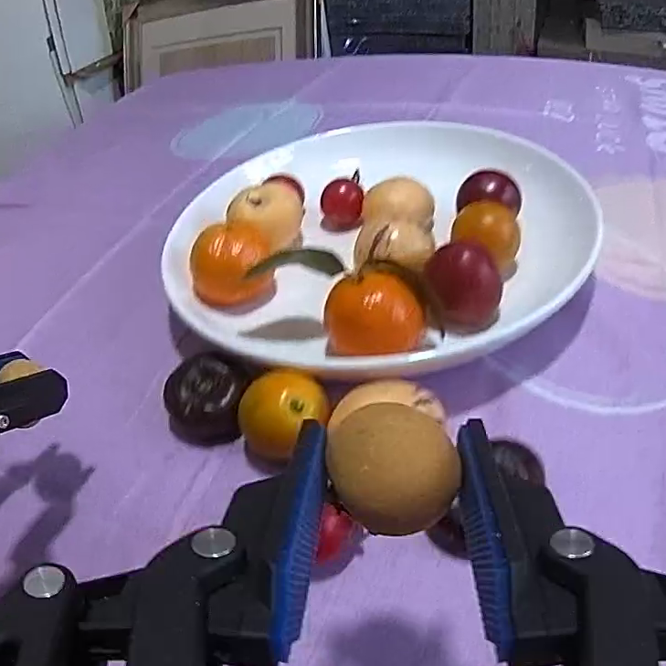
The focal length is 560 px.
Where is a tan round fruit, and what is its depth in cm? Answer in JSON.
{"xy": [390, 462], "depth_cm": 10.8}
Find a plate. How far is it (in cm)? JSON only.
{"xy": [279, 330], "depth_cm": 29.0}
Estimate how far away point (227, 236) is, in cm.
29.1
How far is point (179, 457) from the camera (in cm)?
24.1
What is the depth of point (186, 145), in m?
0.547
